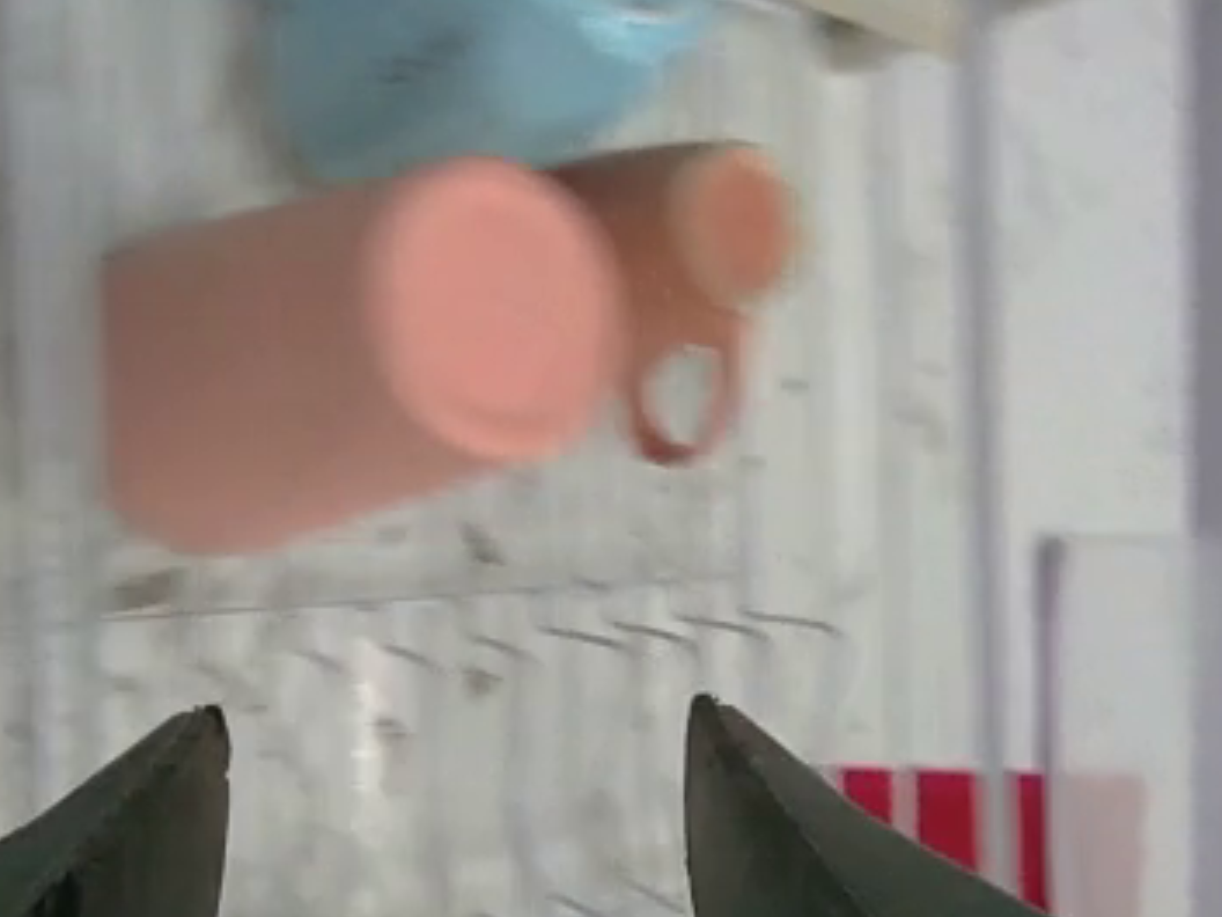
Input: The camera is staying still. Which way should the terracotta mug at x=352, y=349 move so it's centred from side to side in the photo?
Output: right
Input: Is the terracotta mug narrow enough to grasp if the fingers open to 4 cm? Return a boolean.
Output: false
